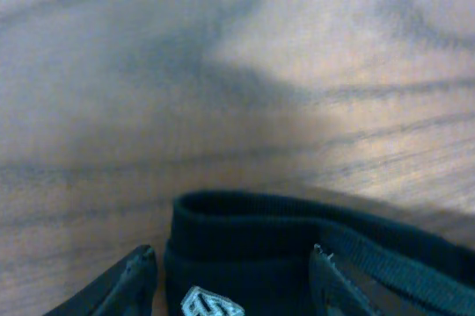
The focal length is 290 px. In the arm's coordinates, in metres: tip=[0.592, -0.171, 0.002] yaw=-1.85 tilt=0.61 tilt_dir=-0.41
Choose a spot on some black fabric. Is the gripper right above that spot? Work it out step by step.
Black fabric: at (245, 235)
Where the gripper would land: (230, 259)
Error right in the picture ≈ 0.005 m
Error up in the picture ≈ 0.009 m
Picture right, in the arm's axes = (cos(yaw), sin(yaw)) = (cos(-1.85), sin(-1.85)) = (-0.276, -0.961)
Picture up, in the arm's axes = (-sin(yaw), cos(yaw)) = (0.961, -0.276)
Move = error right × picture right + error up × picture up = 0.005 × (-0.276, -0.961) + 0.009 × (0.961, -0.276) = (0.007, -0.007) m
Goal = tip + move = (0.592, -0.171) + (0.007, -0.007) = (0.599, -0.178) m
Distance to move = √(0.007² + (-0.007)²) = 0.010 m
Lined up (within 0.02 m)? 0.010 < 0.02, so yes
